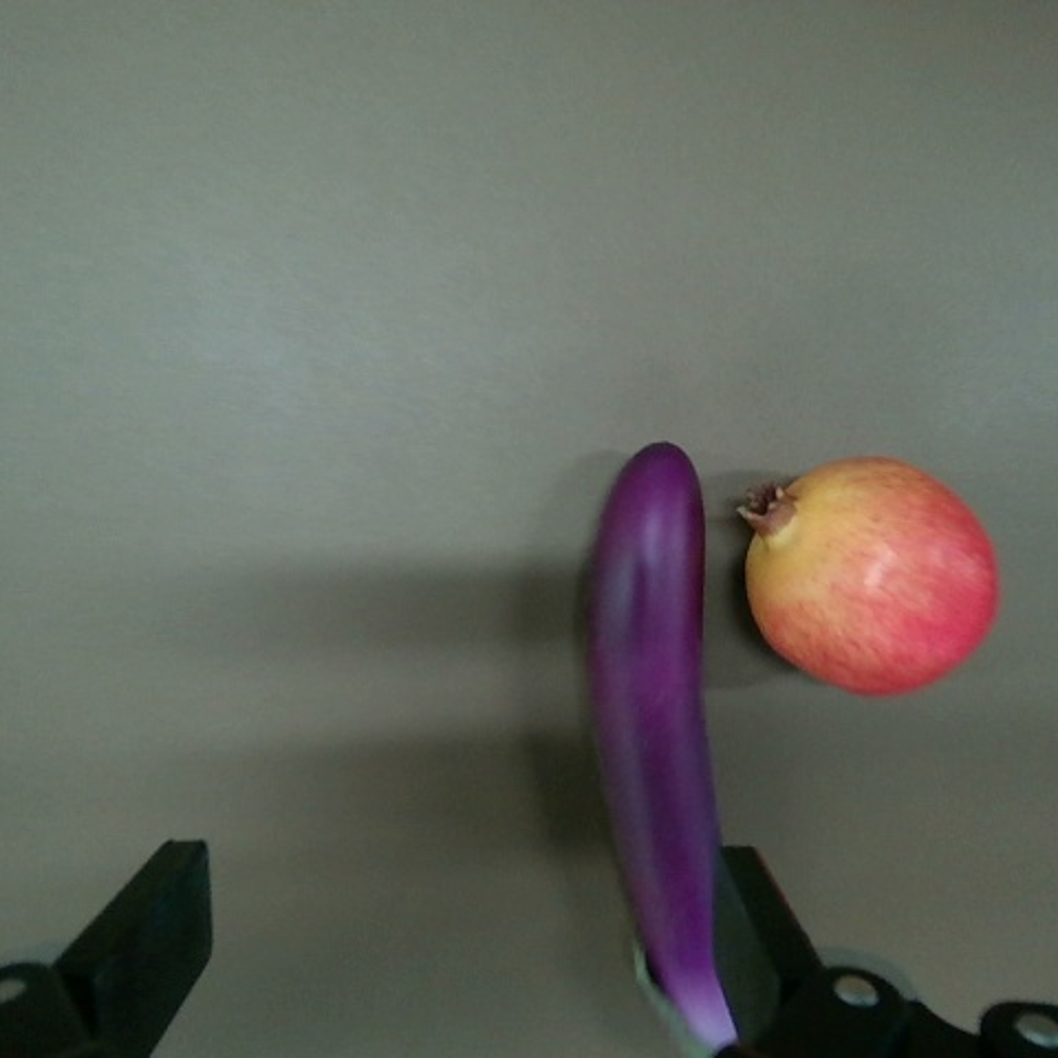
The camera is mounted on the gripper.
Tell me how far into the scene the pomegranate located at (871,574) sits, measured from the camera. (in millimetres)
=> approximately 258 mm
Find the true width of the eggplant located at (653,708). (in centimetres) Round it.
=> approximately 4 cm
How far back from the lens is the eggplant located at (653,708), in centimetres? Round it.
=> approximately 29 cm
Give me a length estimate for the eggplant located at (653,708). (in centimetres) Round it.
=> approximately 20 cm
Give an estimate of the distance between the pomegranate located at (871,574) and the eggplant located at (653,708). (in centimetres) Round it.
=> approximately 8 cm
